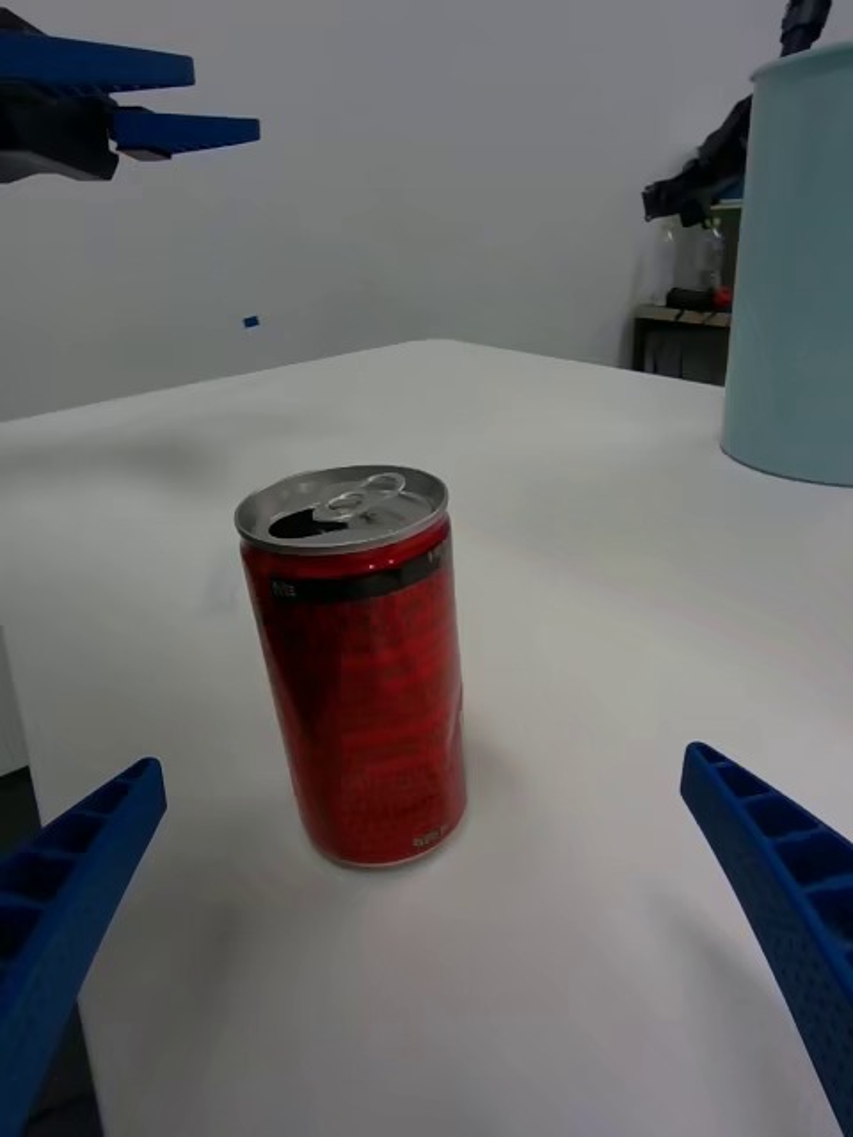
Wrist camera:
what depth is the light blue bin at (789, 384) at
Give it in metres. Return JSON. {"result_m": 0.409}
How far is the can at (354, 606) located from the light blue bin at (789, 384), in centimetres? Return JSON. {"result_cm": 36.5}
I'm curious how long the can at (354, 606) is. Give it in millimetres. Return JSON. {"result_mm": 110}
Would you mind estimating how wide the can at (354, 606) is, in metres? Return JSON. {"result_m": 0.049}
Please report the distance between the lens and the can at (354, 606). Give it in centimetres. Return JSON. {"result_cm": 15.5}
